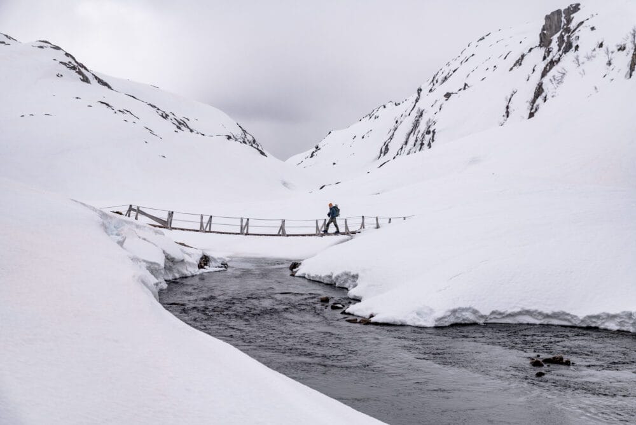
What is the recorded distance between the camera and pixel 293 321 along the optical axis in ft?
42.3

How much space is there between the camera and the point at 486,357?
958 centimetres

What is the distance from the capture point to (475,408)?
6992 millimetres

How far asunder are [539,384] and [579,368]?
5.12 feet

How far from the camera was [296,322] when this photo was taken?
1275cm

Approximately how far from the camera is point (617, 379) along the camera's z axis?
8.12 meters

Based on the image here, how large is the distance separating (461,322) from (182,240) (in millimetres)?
23527

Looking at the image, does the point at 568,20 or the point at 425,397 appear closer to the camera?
the point at 425,397

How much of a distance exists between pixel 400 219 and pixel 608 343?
80.0 feet

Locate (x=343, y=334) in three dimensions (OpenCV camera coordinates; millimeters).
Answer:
(680, 3290, 11484)

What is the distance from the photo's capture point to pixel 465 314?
12.5m

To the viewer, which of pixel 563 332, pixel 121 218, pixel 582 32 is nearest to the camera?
pixel 563 332

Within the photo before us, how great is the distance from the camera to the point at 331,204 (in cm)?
2856

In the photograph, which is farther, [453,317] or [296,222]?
[296,222]

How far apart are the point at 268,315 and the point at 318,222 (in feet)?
84.1

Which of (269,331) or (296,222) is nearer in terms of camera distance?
(269,331)

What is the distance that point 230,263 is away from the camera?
26.8 m

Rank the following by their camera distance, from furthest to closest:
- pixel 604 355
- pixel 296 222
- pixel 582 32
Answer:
pixel 582 32 > pixel 296 222 > pixel 604 355

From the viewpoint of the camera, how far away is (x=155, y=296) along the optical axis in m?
10.8

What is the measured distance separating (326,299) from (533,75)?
250 feet

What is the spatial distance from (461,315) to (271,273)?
12.3 m

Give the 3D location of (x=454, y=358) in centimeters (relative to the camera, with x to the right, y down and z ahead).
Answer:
(306, 327, 952)

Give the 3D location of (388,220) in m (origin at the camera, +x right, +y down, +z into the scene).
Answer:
(5.64, 0.66, 33.72)
